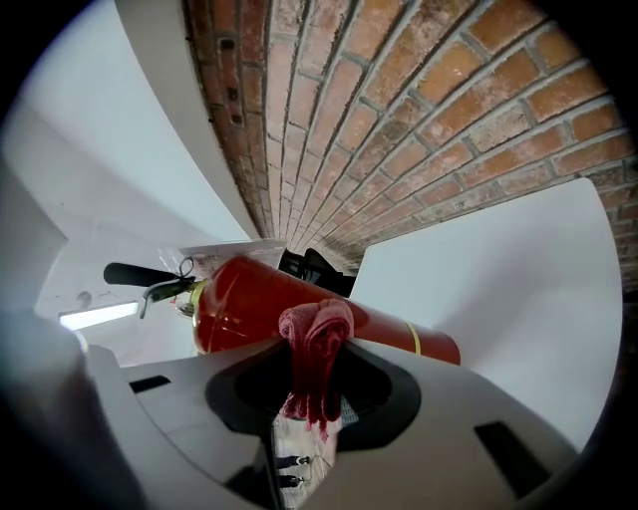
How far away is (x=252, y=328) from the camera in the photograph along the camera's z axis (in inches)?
4.59

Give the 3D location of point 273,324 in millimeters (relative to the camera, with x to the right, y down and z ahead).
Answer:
(-37, 55, 129)

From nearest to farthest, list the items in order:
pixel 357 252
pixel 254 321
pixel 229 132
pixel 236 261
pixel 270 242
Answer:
1. pixel 254 321
2. pixel 236 261
3. pixel 270 242
4. pixel 229 132
5. pixel 357 252

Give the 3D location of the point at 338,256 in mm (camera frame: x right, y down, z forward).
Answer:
(189, -55, 1188)

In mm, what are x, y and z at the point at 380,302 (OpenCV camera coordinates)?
(228, 135, 492)

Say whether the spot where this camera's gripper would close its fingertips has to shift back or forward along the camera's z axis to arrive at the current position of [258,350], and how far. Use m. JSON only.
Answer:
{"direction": "back", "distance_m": 0.029}

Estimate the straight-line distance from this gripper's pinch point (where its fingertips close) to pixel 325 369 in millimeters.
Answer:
29

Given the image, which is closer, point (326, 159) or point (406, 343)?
point (406, 343)

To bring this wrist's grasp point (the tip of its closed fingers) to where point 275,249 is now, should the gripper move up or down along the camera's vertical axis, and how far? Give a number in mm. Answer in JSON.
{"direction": "up", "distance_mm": 71}

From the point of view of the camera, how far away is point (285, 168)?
0.44 m

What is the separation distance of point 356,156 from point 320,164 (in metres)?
0.11

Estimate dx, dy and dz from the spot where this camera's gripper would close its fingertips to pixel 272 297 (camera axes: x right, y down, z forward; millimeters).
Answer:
(-31, -22, 27)

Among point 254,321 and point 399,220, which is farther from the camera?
point 399,220

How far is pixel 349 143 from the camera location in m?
0.28

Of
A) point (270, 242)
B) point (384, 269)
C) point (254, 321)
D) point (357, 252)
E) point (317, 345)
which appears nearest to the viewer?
point (317, 345)

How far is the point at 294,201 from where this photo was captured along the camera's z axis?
2.066 ft

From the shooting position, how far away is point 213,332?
0.347 ft

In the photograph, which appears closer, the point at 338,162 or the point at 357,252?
the point at 338,162

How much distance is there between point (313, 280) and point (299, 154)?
669mm

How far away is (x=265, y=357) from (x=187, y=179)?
0.62 meters

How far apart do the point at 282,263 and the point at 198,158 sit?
59.0 centimetres

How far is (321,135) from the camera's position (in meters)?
0.28

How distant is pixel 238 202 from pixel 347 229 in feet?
1.81

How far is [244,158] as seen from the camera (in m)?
0.44

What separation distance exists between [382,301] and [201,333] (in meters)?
0.50

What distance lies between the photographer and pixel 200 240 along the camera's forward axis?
7.897ft

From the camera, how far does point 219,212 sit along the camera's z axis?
684mm
